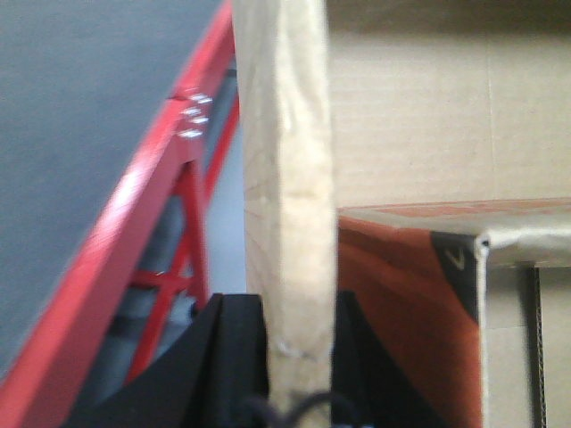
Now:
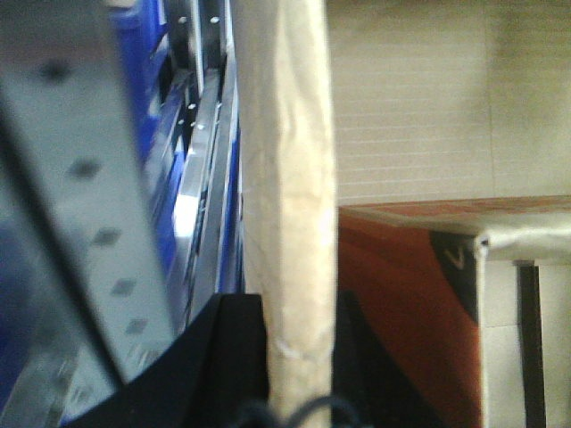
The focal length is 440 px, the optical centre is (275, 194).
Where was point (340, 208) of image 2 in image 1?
[340, 209]
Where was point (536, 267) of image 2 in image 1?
[537, 269]
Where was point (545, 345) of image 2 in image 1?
[545, 346]
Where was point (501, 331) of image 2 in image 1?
[503, 332]
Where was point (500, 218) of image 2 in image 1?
[501, 221]
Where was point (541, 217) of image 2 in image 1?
[542, 220]
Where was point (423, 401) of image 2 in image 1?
on the gripper
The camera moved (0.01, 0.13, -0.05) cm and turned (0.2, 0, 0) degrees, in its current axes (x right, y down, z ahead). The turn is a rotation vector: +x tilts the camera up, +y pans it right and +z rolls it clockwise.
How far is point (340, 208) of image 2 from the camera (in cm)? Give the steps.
Match in image 1: (340, 209)
Lens distortion: small
With the camera's turn undone = (340, 209) rotated by (-0.2, 0, 0) degrees = (340, 211)
Parallax in y = 211 − 208 = 3 px, too small to triangulate
Depth ≈ 21.7 cm
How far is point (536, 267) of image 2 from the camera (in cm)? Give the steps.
Match in image 1: (537, 269)
Lens distortion: small
With the camera's turn undone = (537, 269) rotated by (-0.2, 0, 0) degrees = (537, 271)
Parallax in y = 271 − 267 = 4 px, too small to triangulate
Depth ≈ 26.2 cm
